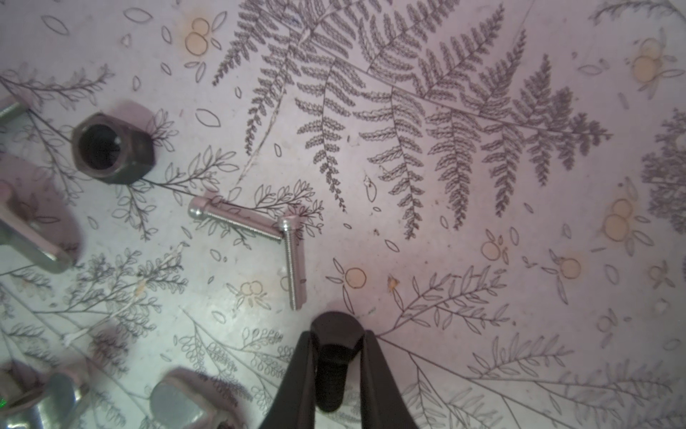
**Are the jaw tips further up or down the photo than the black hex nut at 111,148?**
down

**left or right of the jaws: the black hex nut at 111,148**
left

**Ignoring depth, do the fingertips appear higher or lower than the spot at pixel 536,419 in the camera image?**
higher

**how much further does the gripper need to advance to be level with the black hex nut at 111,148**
approx. 3.1cm

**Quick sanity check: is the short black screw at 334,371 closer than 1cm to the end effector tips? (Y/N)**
N

